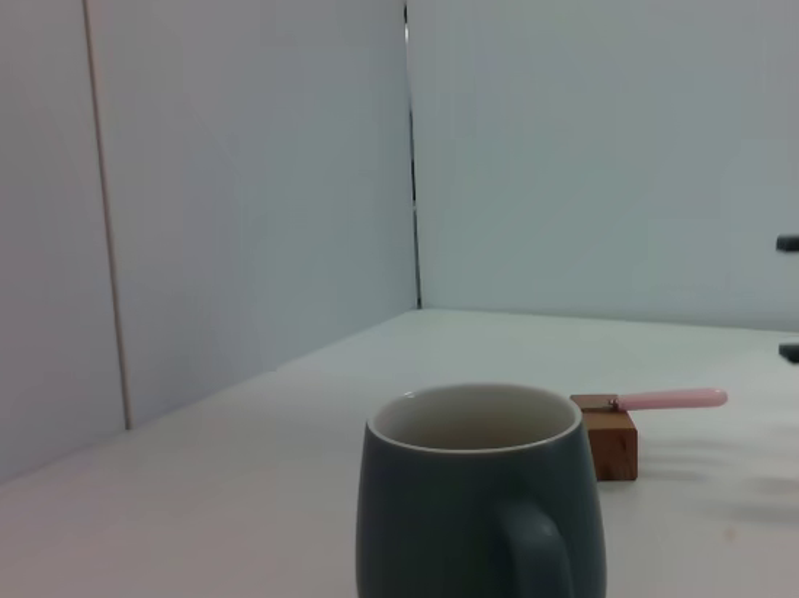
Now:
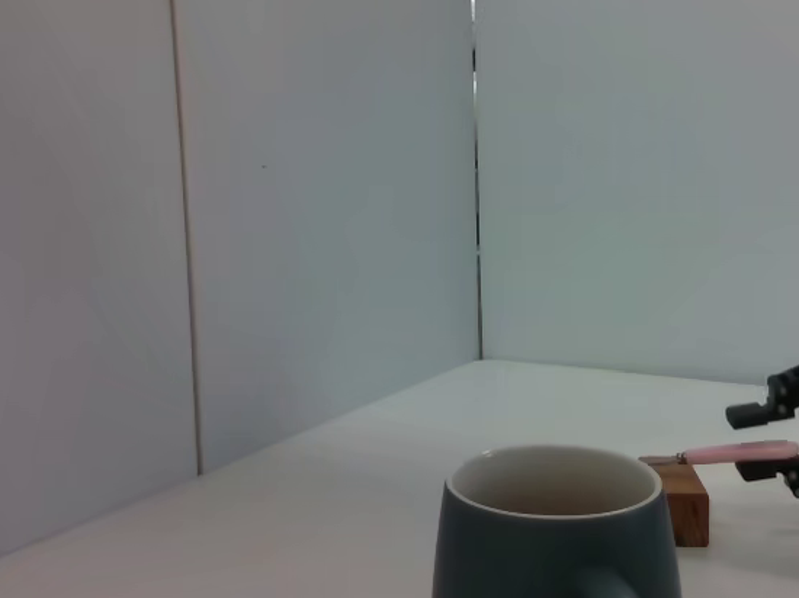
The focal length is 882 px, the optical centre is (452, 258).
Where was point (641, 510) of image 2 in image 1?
[559, 441]
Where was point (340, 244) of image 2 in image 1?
[269, 193]
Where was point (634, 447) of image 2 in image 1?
[568, 386]
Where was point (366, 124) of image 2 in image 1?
[293, 68]
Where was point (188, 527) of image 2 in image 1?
[113, 482]
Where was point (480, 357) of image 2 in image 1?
[418, 306]
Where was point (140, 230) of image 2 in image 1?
[51, 178]
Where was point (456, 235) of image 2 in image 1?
[391, 184]
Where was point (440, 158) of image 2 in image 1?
[373, 105]
